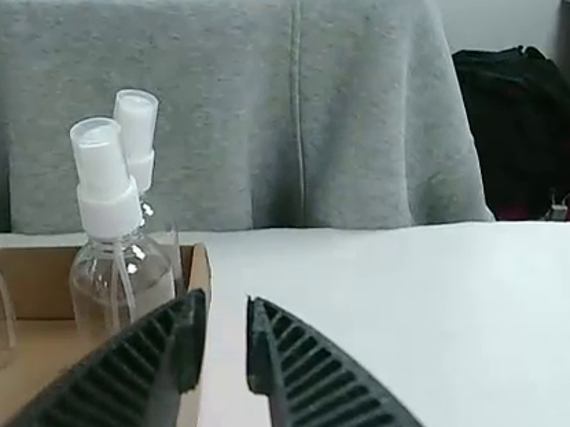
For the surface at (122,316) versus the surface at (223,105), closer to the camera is the surface at (122,316).
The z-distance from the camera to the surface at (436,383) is 31.0 centimetres.
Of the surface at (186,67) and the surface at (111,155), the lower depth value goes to the surface at (111,155).
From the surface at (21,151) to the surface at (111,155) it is 23.0 centimetres.
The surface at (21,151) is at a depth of 43.8 centimetres.
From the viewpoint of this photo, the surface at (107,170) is 24.3 centimetres away.
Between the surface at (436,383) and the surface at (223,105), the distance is 22.5 centimetres.
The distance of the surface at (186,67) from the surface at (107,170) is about 18.1 centimetres.
